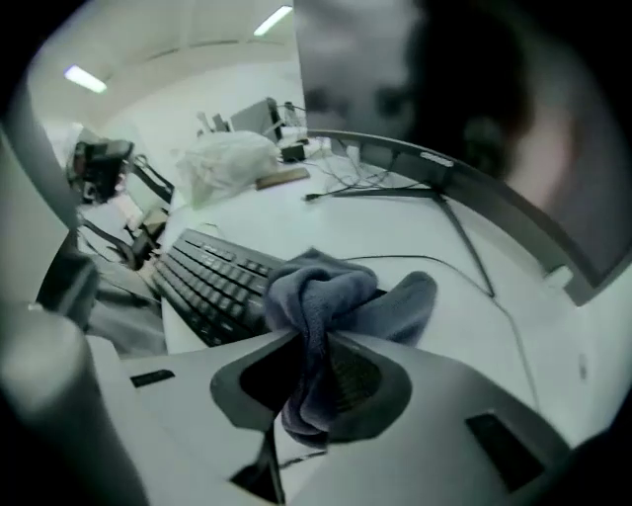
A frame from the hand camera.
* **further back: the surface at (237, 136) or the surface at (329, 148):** surface at (329, 148)
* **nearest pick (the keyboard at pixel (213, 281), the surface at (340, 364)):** surface at (340, 364)
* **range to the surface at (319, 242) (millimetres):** 228
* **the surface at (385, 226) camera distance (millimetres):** 232
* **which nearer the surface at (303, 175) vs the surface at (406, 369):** surface at (406, 369)
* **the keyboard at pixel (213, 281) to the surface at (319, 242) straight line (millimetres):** 163
